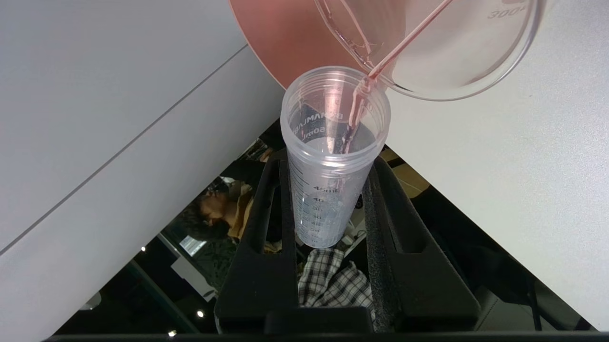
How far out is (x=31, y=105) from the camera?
25.6cm

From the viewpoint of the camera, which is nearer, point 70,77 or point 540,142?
point 540,142

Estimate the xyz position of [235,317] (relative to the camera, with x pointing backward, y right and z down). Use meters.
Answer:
(-0.066, -0.014, 0.032)

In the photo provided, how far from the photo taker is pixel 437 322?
0.065 m

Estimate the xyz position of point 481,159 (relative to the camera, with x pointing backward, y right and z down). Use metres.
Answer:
(-0.290, 0.171, -0.009)

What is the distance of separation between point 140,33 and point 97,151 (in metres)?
0.156

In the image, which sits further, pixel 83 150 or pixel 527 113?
pixel 83 150

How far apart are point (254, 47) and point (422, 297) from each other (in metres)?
0.261

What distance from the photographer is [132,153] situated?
0.411 metres

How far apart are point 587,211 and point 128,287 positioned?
3357 millimetres

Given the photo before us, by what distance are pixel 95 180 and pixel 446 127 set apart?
0.421 meters

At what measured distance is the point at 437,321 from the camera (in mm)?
65

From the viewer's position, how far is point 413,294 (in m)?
0.068

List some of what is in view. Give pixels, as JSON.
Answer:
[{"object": "clear plastic tube", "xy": [333, 157]}]

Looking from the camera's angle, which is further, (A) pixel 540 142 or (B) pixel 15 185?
(B) pixel 15 185

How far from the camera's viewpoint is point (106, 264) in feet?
2.069

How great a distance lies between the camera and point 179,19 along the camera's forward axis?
0.308 meters

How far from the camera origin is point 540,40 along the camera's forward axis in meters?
0.177
